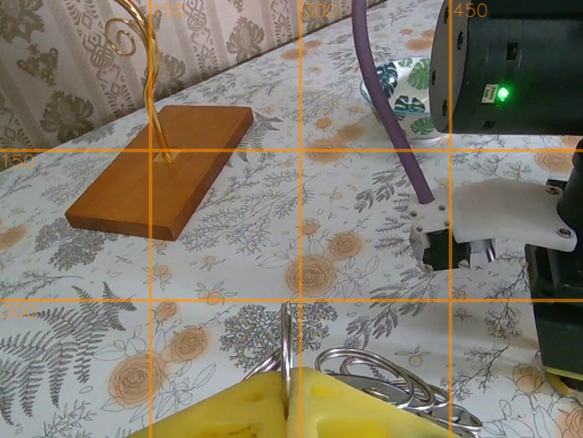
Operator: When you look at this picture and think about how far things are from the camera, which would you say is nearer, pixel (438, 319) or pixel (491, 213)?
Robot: pixel (491, 213)
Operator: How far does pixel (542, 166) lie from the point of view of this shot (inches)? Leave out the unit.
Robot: 16.4
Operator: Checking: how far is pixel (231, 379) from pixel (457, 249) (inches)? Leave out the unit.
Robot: 6.6
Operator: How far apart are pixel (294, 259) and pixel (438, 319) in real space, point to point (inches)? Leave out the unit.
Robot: 4.8
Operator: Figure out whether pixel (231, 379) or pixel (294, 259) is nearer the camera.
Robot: pixel (231, 379)
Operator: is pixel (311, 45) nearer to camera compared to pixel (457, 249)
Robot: No.
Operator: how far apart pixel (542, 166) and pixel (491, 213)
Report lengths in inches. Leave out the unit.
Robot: 9.5
